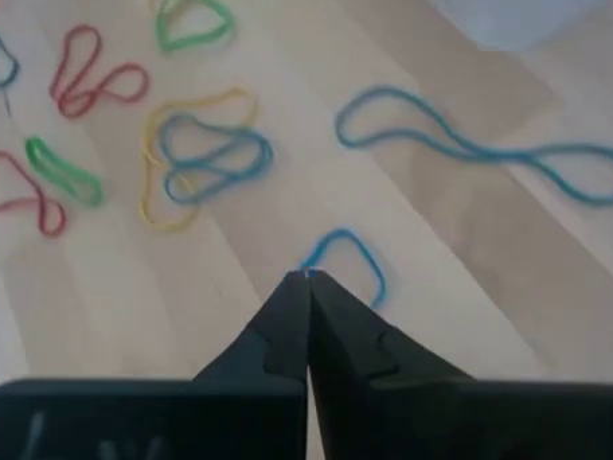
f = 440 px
What's the depth of pixel (203, 41) in this frame (millimetres)?
=> 301 millimeters
I want the one farther from the camera, pixel (382, 240) or pixel (67, 53).
=> pixel (67, 53)
Tell me if pixel (343, 12) is nearer to the camera than 500 millimeters. True or false?
=> true
Estimate, in the real 3D scene, the distance from pixel (503, 38) to pixel (343, 12). In millimetres, please.
=> 97 millimeters
how far away is pixel (582, 58) from pixel (203, 41)
In millimetres, please.
=> 228 millimeters
distance camera pixel (582, 58)
In millimetres, please.
=> 245 millimeters
camera to pixel (429, 14) distance pls
In millimetres, please.
=> 273 millimeters
Estimate depth: pixel (503, 38). In millimetres, please.
=> 258 millimeters
